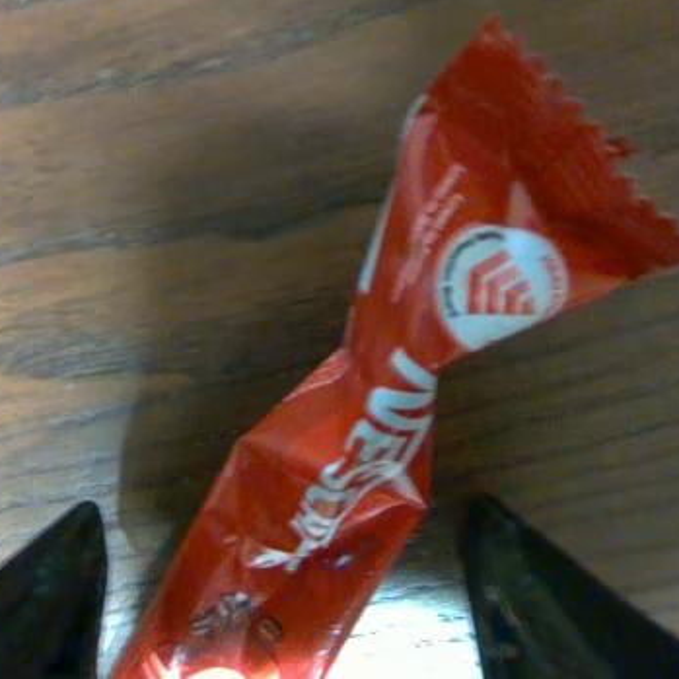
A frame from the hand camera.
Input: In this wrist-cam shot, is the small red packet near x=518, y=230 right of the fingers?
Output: Yes
